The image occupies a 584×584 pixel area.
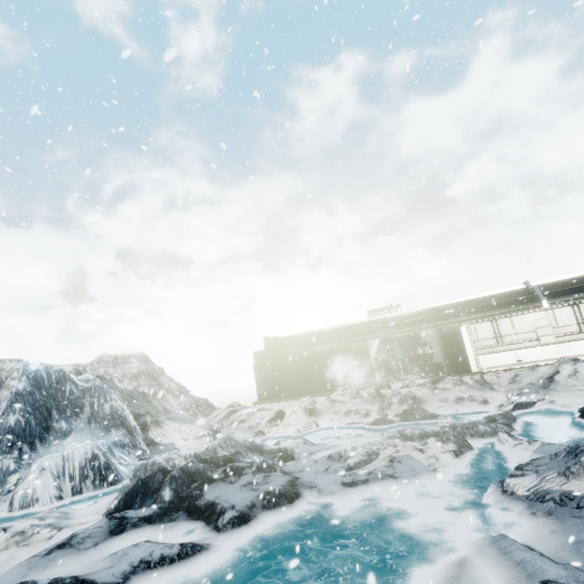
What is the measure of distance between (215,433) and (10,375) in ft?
39.1

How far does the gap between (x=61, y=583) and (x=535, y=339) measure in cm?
2071

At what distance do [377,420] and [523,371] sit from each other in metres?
7.80

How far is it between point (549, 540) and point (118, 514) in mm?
7719

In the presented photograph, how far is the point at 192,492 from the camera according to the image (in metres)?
7.53

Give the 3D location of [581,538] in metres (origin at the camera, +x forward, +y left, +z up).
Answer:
(4.26, -3.58, -3.07)

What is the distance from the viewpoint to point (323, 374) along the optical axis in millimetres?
22607

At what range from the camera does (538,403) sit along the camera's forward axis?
1314 cm

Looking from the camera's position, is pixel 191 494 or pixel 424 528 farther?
pixel 191 494

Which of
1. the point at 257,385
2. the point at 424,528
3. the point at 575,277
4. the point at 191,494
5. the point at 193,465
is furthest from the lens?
the point at 257,385

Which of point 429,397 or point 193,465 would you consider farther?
point 429,397

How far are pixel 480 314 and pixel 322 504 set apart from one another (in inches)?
654

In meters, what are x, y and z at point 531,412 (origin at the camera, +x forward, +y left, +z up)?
(12.44, -8.61, -4.39)

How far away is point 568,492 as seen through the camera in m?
5.17

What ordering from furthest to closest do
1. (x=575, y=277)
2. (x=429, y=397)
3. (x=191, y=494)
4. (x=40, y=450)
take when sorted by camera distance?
(x=575, y=277) → (x=429, y=397) → (x=40, y=450) → (x=191, y=494)

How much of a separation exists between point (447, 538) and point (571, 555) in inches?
62.2

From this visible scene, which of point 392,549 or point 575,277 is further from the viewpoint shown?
point 575,277

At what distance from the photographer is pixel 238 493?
7.37 meters

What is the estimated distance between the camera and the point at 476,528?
5244mm

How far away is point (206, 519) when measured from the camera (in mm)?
6680

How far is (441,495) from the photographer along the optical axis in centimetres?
659

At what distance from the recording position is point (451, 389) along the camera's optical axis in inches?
630

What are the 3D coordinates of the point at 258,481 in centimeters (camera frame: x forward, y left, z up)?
(766, 77, -432)
